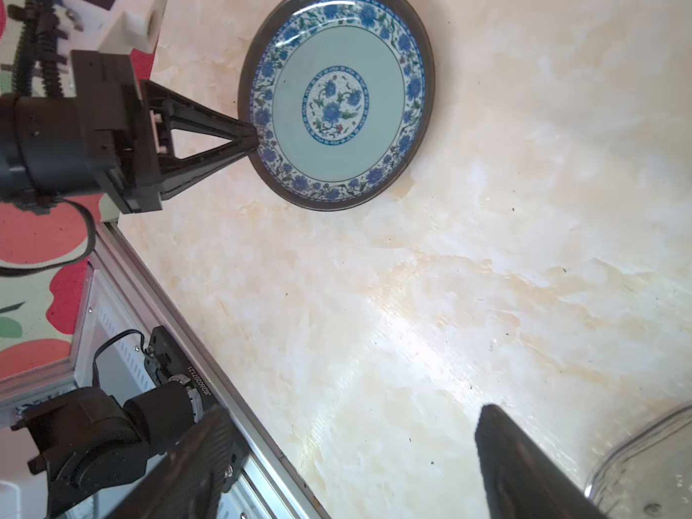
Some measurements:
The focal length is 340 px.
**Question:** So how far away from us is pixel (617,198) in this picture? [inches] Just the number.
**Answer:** 7.0

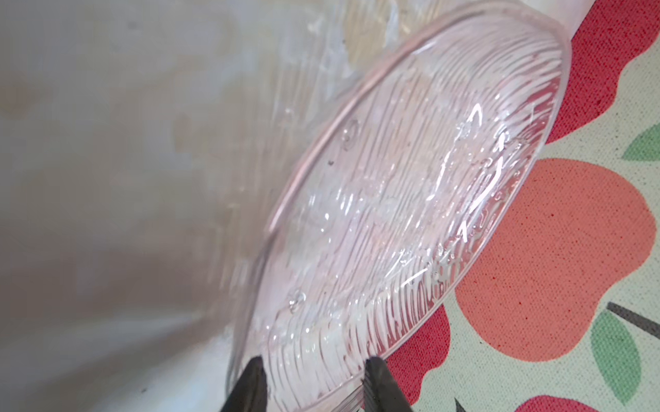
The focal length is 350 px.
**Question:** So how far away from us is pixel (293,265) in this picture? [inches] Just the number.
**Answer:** 4.5

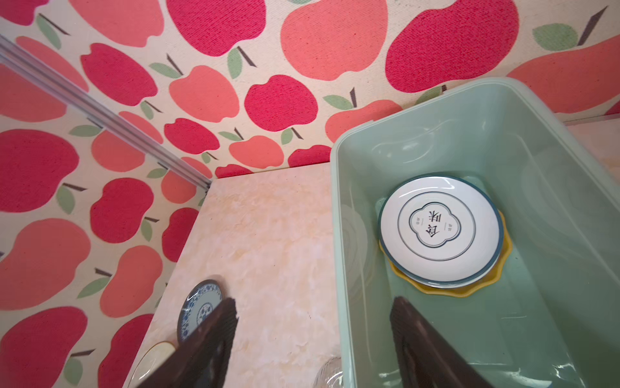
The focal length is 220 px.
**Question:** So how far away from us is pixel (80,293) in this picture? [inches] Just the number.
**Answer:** 22.0

